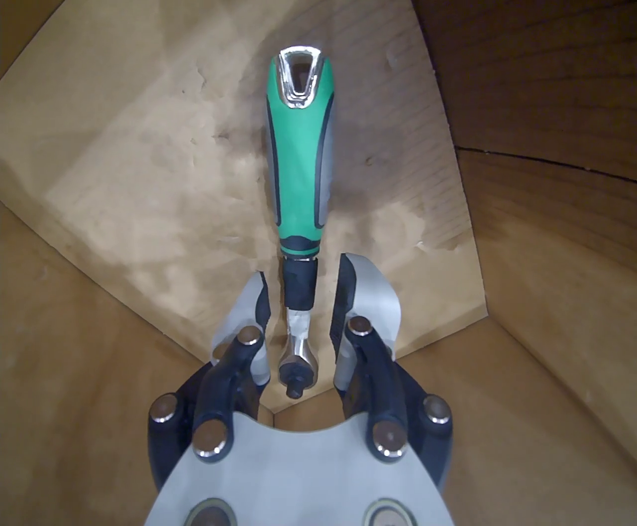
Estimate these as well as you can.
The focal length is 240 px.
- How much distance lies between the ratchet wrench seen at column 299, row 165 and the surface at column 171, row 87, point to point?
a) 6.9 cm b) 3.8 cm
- a
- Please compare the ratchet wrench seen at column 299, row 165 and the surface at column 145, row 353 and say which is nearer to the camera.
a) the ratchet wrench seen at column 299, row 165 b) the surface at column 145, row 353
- a
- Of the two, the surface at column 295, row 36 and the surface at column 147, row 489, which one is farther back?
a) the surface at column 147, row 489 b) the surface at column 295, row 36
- a
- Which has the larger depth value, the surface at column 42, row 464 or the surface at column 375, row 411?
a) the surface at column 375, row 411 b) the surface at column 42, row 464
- b
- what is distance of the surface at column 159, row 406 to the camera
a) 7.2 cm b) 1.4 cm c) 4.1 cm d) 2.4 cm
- a
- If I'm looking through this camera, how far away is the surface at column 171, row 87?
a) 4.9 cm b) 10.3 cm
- b
